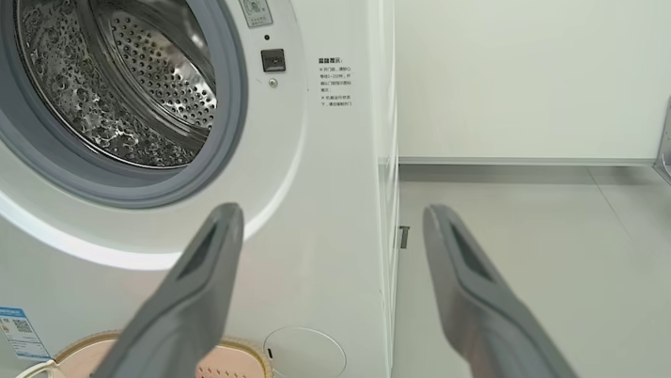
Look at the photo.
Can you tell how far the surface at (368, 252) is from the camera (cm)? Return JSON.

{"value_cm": 49.9}

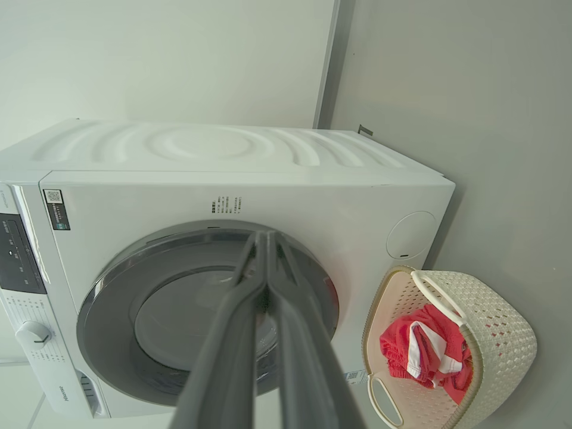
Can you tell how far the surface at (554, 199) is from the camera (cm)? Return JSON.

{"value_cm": 41.8}

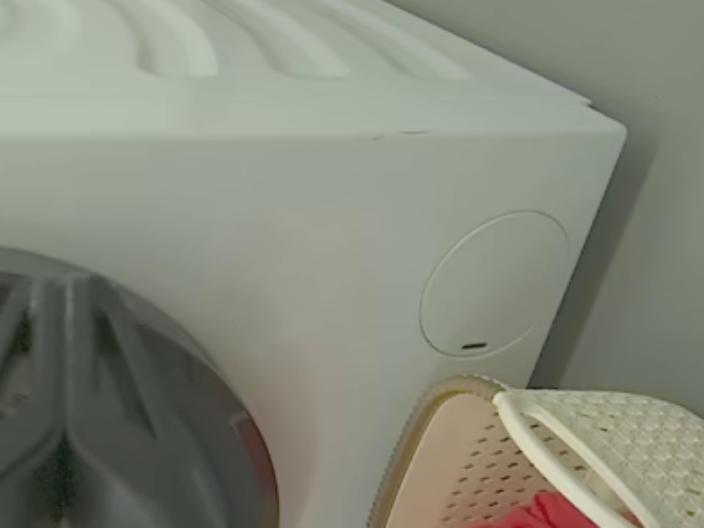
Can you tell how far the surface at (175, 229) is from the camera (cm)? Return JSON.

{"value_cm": 47.2}

